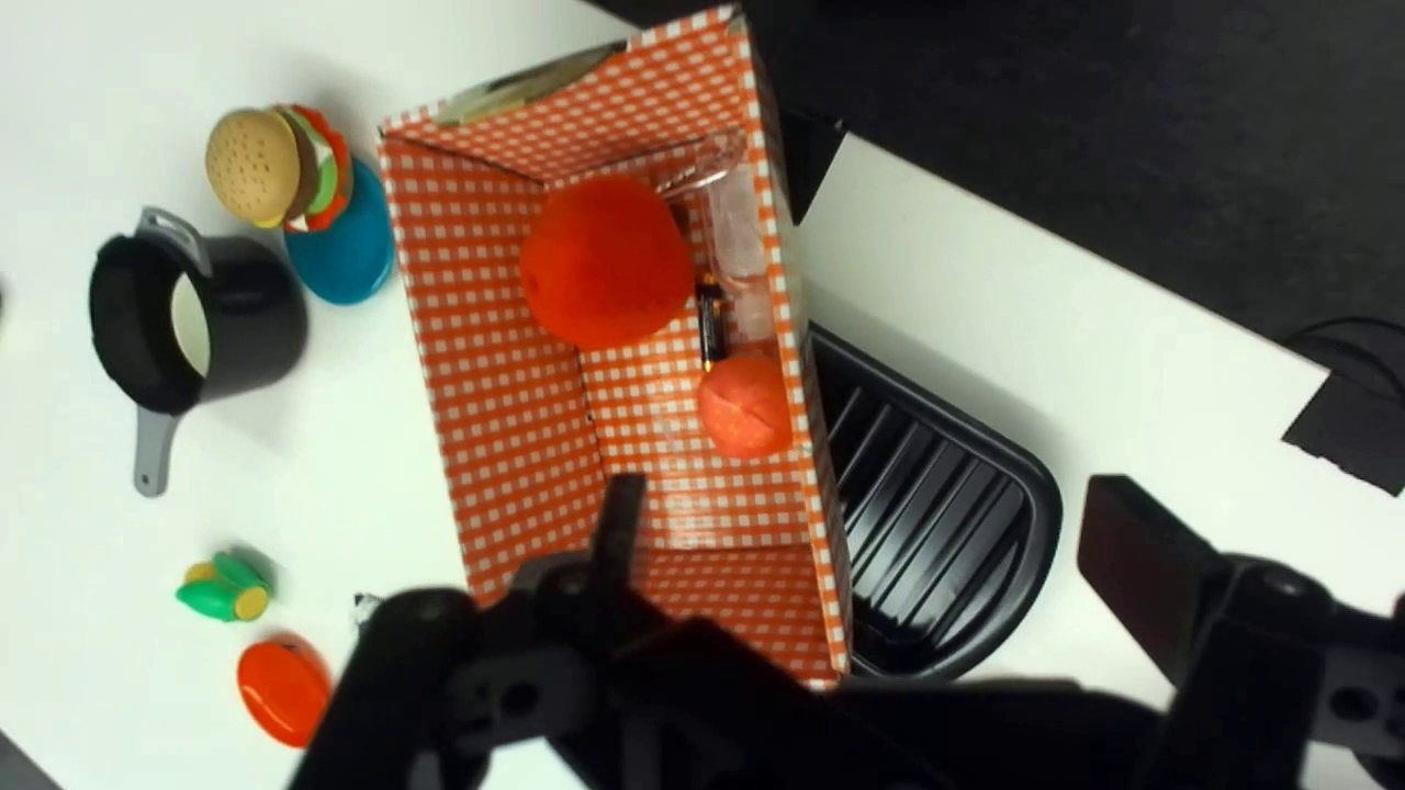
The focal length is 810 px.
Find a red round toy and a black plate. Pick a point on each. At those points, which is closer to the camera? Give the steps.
Red round toy: pixel (607, 261), depth ≈ 36.0 cm
Black plate: pixel (953, 506), depth ≈ 42.0 cm
Compare the depths: 36.0 < 42.0
Closer: red round toy
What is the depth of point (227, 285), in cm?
51.4
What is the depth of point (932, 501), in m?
0.424
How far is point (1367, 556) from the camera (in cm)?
35.9
